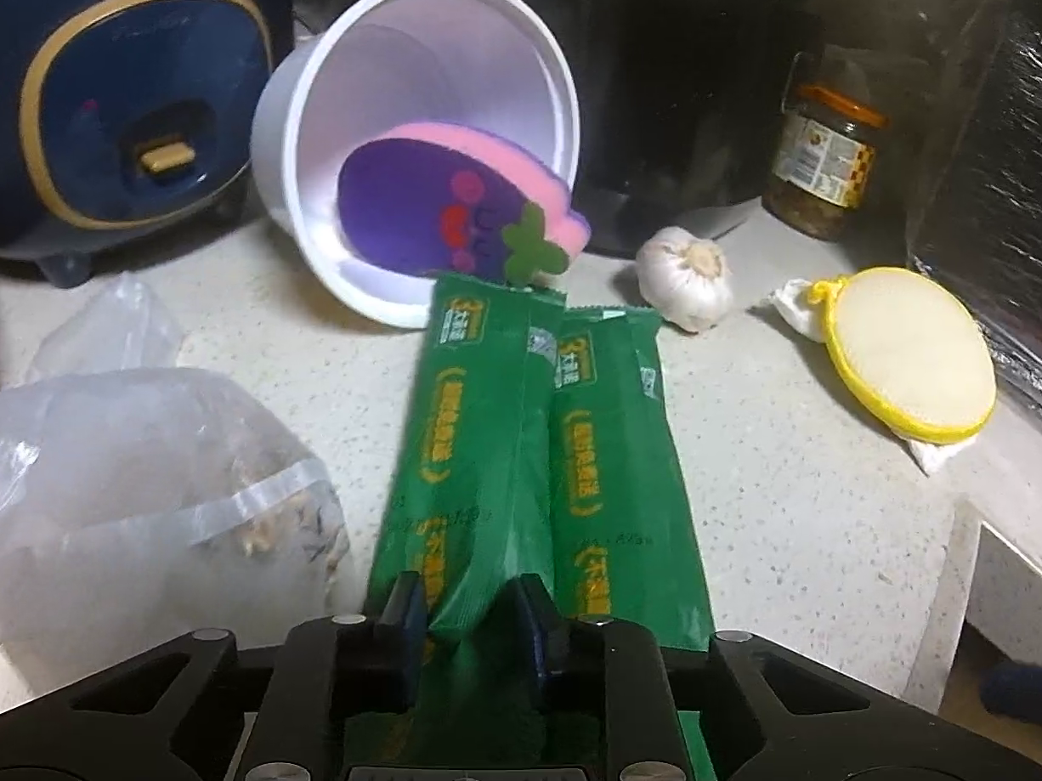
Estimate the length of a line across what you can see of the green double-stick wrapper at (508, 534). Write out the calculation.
Physical size ≈ 9.0 cm
Edges: (386, 515), (700, 564)
Size in pixels = √((700 − 386)² + (564 − 515)²) = 318 px
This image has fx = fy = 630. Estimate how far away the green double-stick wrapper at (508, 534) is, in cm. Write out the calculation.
Depth = focal length × physical size ÷ size in pixels = 630 × 9.0 ÷ 318 = 17.8 cm
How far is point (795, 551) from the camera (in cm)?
19.8
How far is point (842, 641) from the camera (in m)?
0.17
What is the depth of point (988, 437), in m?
0.27
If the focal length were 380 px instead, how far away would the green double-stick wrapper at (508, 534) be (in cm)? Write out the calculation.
Depth = focal length × physical size ÷ size in pixels = 380 × 9.0 ÷ 318 = 10.8 cm
